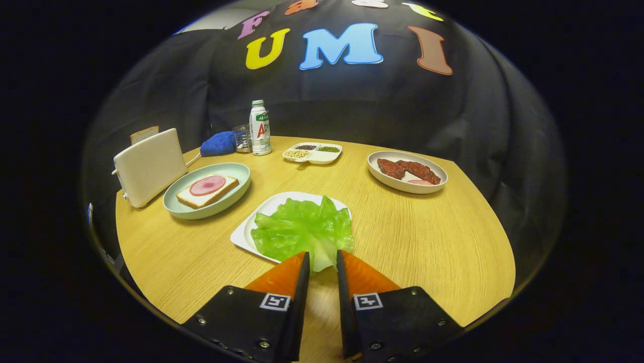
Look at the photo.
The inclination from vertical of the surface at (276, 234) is 60°.
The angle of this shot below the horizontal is 30°.
